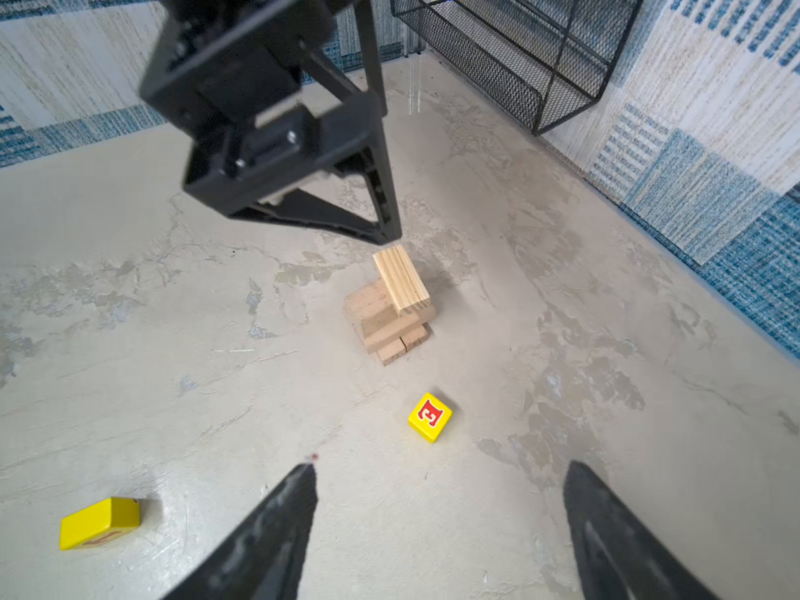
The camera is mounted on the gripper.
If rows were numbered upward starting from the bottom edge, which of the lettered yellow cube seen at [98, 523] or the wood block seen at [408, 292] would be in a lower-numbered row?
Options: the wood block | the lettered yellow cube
the lettered yellow cube
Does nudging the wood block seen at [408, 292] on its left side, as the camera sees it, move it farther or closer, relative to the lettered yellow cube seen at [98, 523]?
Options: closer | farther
farther
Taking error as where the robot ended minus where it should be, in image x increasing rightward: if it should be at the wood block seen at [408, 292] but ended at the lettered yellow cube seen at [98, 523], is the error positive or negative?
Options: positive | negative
negative
